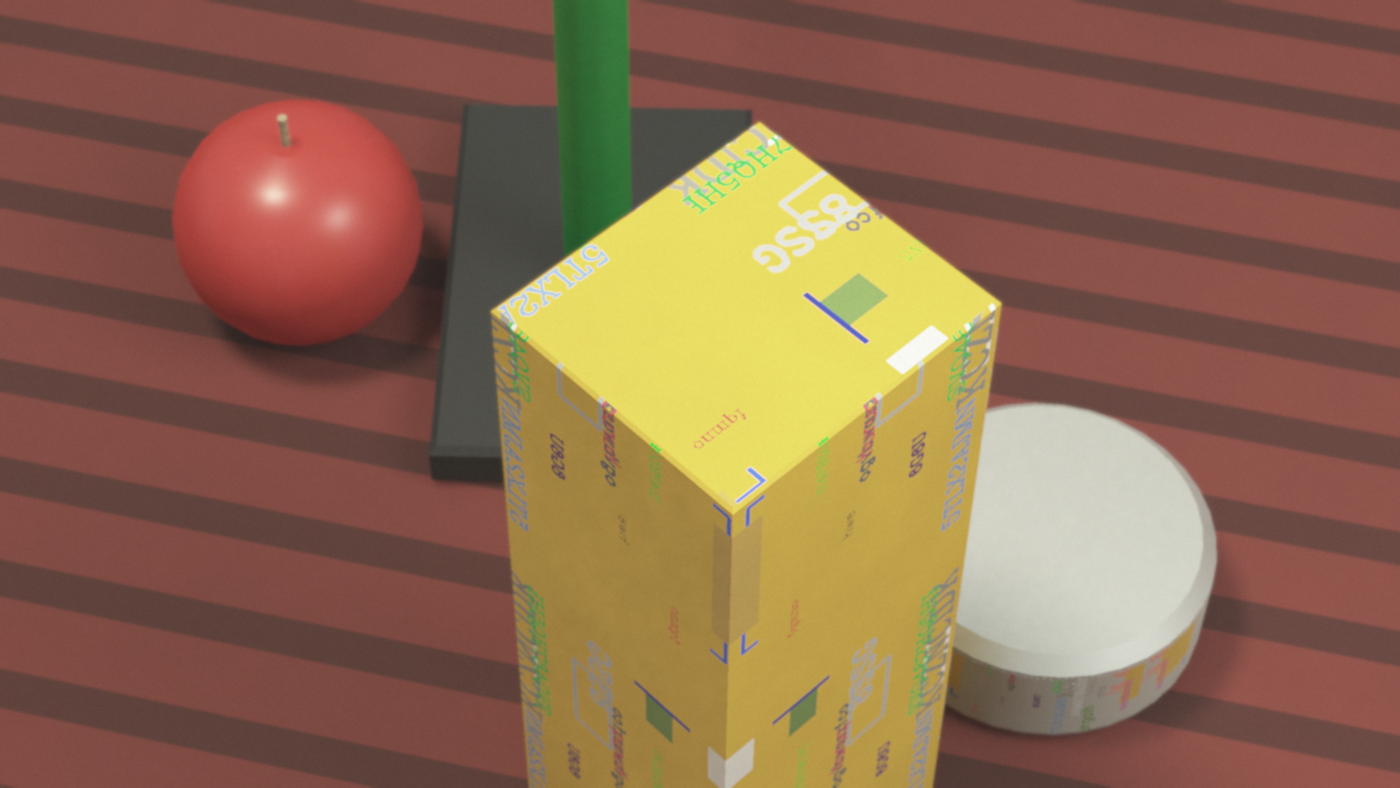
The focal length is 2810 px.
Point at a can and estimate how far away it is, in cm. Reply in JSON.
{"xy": [1076, 573], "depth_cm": 70.0}
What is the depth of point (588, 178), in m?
0.744
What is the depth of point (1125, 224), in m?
0.819
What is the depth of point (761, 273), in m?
0.548
